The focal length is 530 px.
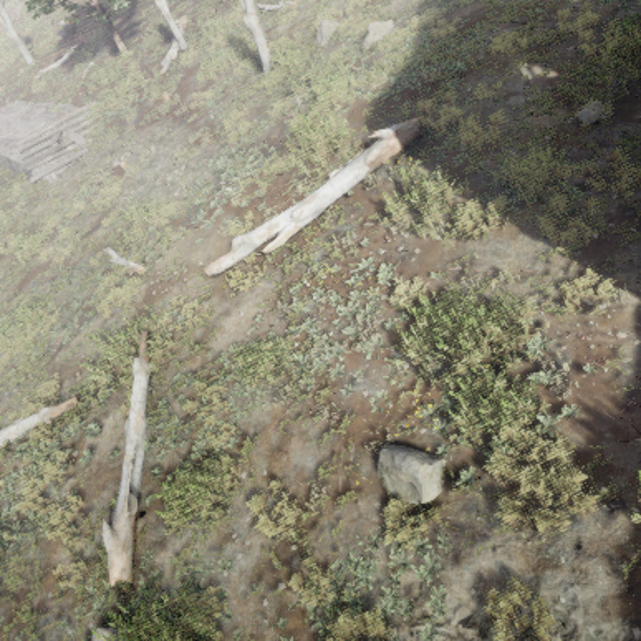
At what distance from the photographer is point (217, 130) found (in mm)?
16677

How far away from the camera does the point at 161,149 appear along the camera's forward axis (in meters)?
18.2

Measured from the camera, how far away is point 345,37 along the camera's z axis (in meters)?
16.4

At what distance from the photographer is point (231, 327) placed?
35.6 feet

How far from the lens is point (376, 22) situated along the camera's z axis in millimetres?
14760

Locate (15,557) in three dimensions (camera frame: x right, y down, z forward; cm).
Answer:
(-556, 431, 940)

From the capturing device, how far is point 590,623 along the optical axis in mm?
5922

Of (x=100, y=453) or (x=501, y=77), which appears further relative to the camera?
(x=501, y=77)

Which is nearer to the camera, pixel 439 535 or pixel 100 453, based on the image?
pixel 439 535

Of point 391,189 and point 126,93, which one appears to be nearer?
point 391,189

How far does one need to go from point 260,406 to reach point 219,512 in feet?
6.37

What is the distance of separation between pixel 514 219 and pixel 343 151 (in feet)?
13.5

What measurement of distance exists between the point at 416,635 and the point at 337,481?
7.58 ft

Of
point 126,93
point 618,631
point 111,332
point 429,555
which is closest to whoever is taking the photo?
point 618,631

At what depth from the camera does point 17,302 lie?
15.7 m

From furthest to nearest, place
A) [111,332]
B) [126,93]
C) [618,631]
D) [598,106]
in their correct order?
[126,93] > [111,332] > [598,106] > [618,631]

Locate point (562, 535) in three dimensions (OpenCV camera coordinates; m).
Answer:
(2.83, 2.53, 6.45)

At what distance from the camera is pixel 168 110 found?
19767 mm

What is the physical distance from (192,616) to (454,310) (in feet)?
19.7

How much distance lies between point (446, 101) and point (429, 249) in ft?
13.0

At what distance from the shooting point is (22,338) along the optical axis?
14019 millimetres

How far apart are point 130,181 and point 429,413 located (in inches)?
546

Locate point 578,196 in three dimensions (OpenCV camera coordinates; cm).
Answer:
(444, -215, 940)
